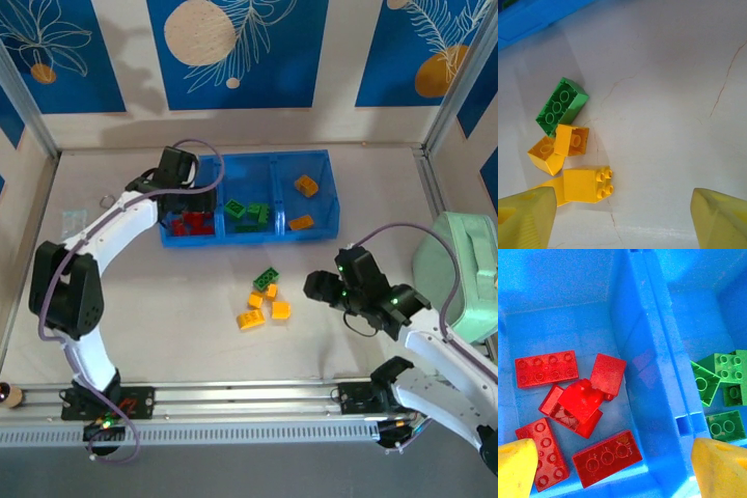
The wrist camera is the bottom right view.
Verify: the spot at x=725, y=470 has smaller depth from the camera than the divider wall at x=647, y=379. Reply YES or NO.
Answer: YES
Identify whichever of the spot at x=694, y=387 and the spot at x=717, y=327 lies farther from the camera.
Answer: The spot at x=717, y=327
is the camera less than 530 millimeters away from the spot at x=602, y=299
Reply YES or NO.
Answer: YES
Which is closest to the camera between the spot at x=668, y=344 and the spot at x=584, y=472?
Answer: The spot at x=668, y=344
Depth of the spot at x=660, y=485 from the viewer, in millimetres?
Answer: 178 millimeters
